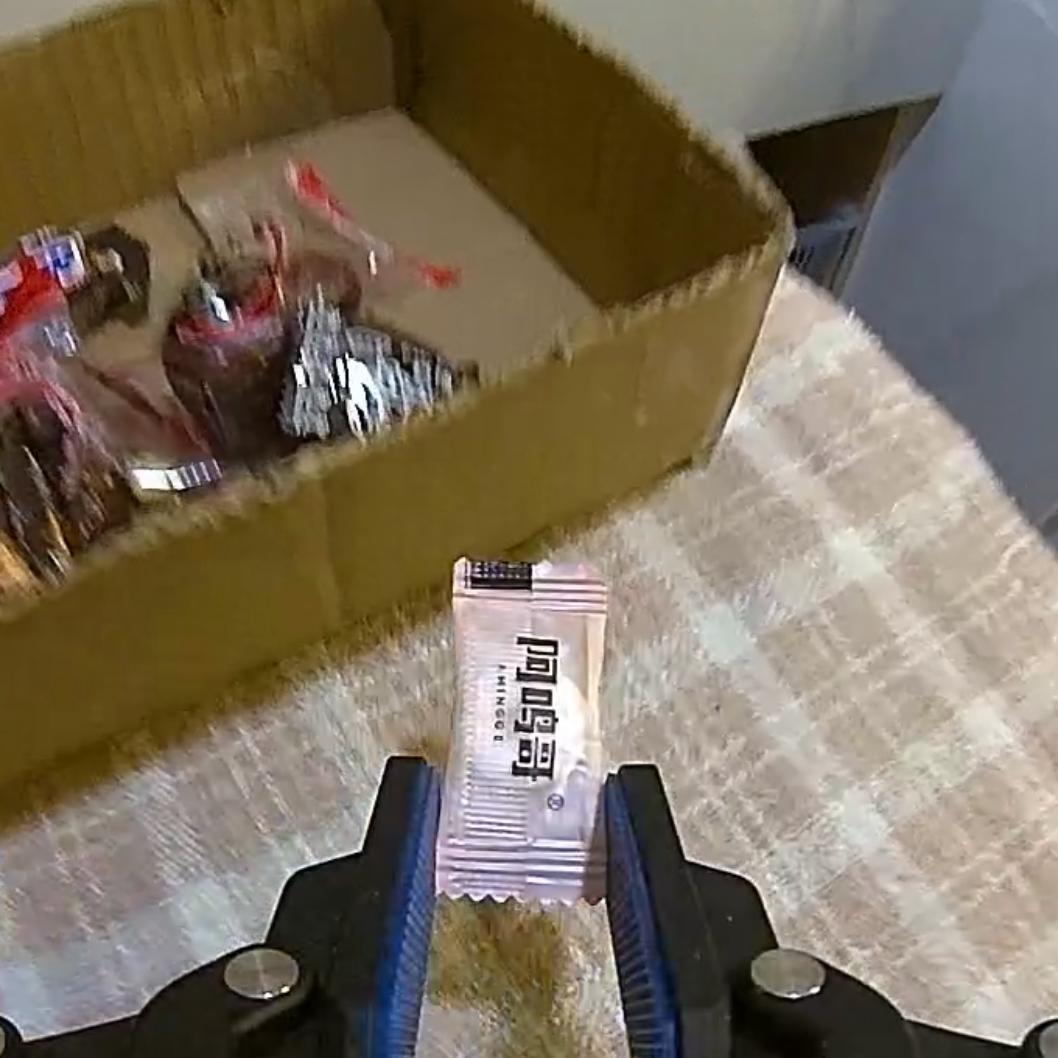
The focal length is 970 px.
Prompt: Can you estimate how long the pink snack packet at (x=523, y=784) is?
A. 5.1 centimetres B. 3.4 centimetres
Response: A

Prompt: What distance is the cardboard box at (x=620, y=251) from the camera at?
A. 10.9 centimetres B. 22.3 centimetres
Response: B

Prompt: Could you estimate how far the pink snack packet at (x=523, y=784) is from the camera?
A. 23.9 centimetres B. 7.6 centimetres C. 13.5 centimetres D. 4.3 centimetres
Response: C

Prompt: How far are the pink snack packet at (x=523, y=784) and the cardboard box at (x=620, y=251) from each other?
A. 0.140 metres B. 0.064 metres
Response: A

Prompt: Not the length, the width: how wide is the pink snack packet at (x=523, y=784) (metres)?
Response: 0.021 metres

